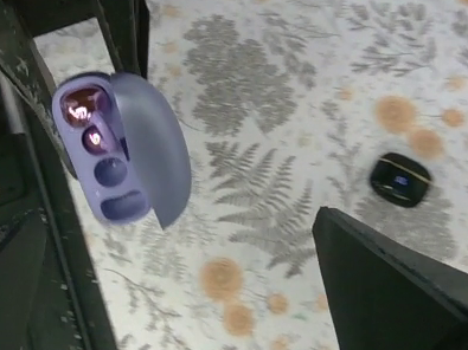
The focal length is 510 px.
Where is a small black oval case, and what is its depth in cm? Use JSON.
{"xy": [401, 179], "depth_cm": 47.0}
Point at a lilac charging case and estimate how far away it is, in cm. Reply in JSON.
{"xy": [115, 117], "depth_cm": 19.2}
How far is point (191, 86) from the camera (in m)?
0.552
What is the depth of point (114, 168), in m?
0.203
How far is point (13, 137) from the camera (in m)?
0.557
